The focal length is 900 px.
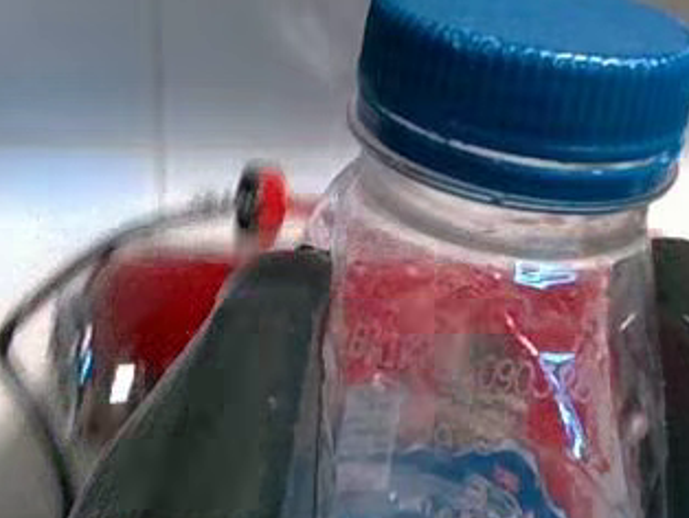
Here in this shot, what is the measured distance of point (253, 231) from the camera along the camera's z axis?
1.493ft

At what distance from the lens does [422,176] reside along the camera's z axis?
0.241 ft

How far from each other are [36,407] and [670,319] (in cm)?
38.9

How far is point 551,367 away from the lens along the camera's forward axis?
75mm

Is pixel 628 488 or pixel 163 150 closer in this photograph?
pixel 628 488

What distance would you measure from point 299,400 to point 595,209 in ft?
0.094

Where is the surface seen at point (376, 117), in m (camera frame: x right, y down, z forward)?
(0.003, -0.012, 0.075)

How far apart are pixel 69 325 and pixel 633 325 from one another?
0.357 metres

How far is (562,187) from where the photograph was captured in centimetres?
6.9

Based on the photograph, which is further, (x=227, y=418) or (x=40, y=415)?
(x=40, y=415)

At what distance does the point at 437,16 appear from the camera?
0.069 m

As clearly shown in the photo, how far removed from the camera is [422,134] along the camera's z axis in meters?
0.071

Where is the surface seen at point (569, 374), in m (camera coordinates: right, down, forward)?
(0.019, 0.010, 0.076)

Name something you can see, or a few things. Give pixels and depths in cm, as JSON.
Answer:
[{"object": "blue screw cap", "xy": [525, 86], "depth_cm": 6.5}]

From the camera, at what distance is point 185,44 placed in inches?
17.83

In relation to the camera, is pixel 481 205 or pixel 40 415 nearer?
pixel 481 205

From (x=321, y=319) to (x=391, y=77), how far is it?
23 millimetres

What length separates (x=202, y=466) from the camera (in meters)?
0.064
